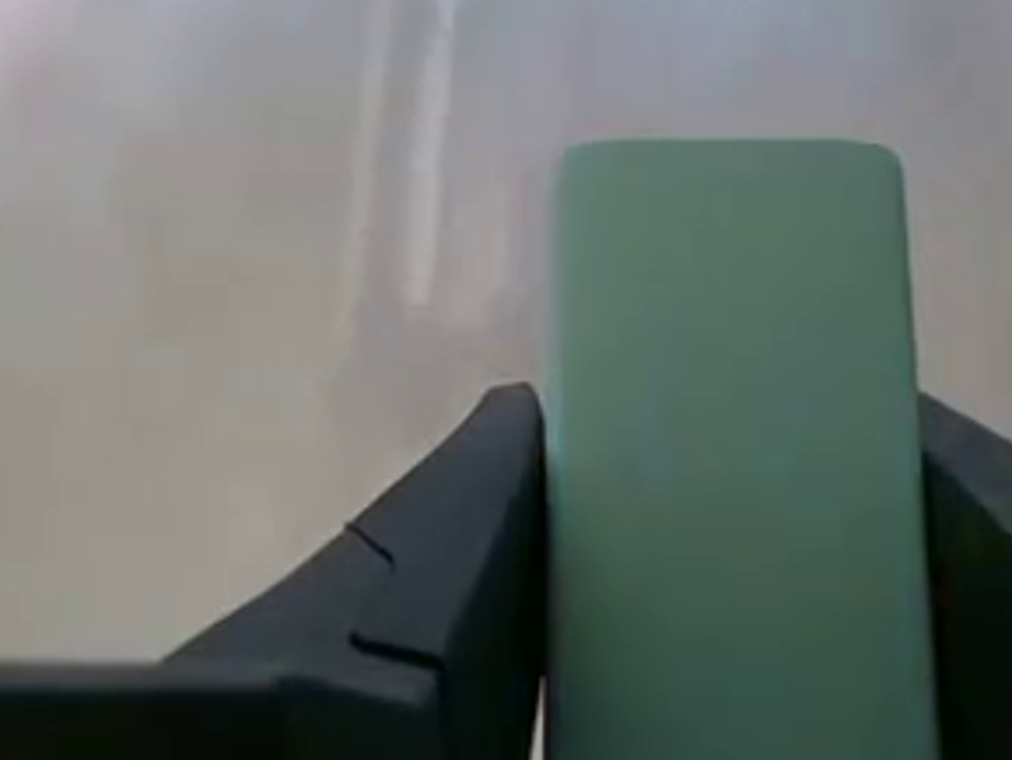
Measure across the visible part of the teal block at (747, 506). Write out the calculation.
True size ≈ 2.8 cm
Edge pixels: (551, 506), (919, 506)
Apparent size = 919 − 551 = 368 px
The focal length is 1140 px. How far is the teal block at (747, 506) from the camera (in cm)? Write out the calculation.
Depth = focal length × true size / apparent size = 1140 × 2.8 / 368 = 8.7 cm
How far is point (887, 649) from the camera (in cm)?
8.1
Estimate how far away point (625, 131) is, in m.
0.358
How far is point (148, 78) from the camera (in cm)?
39.8
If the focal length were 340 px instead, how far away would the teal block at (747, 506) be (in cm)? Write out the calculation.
Depth = focal length × true size / apparent size = 340 × 2.8 / 368 = 2.6 cm
